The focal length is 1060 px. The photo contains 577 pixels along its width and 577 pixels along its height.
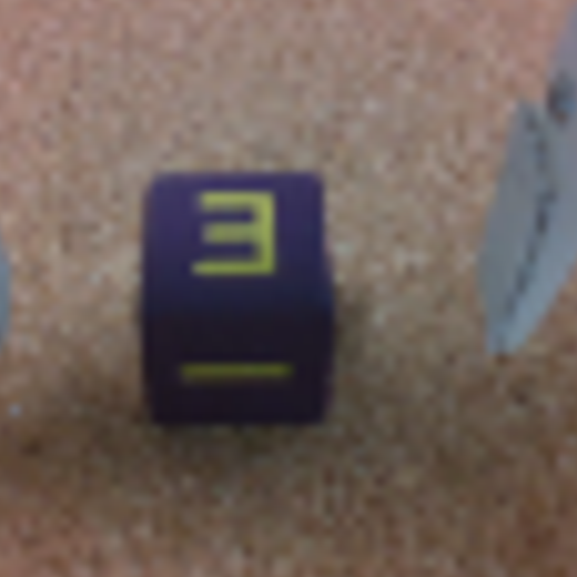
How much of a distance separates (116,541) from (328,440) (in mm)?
45

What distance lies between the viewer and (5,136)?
271 mm

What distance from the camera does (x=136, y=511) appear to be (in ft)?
0.639

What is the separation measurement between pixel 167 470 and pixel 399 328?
59mm

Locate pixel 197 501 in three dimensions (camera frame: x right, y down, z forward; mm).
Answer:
(-17, 39, 196)

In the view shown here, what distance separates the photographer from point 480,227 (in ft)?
0.813

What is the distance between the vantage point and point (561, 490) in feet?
0.652

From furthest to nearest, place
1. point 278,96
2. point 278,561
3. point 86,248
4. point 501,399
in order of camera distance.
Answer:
1. point 278,96
2. point 86,248
3. point 501,399
4. point 278,561

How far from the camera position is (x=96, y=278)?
23.6 cm

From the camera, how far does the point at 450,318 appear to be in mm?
228

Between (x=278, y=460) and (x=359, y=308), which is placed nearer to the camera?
(x=278, y=460)

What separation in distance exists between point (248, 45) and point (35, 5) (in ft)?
0.216

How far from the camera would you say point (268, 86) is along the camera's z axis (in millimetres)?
285

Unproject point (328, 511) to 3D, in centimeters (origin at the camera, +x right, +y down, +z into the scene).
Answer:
(0.7, 4.1, 19.5)

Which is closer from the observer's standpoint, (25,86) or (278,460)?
(278,460)

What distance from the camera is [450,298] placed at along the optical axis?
0.232 m

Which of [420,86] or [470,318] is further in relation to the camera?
[420,86]

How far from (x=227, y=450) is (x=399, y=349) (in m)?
0.043

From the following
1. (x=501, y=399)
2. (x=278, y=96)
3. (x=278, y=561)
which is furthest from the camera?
(x=278, y=96)

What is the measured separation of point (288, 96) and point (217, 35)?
34 mm

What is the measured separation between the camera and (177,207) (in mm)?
199

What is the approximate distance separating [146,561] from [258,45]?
16.2 cm

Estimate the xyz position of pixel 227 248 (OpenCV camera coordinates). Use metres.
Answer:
(-0.011, -0.007, 0.191)
